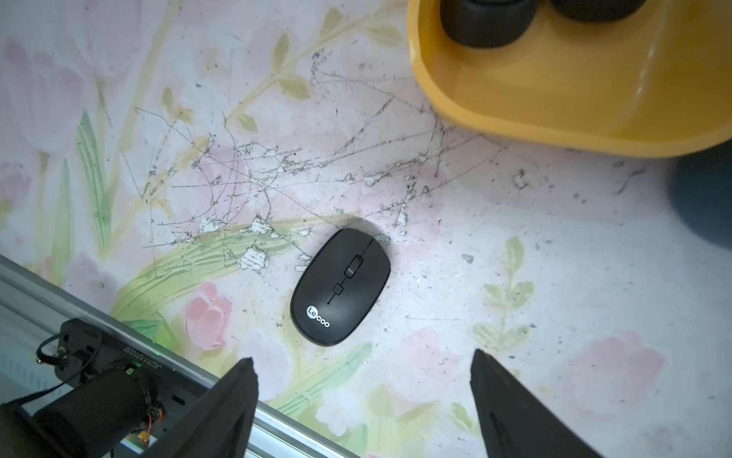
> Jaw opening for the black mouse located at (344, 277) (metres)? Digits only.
0.057
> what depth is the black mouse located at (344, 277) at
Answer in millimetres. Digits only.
194
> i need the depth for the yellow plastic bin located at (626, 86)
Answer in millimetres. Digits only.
165
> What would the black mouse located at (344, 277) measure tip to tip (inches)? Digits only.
3.5
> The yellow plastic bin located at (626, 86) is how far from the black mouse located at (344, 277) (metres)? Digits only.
0.222
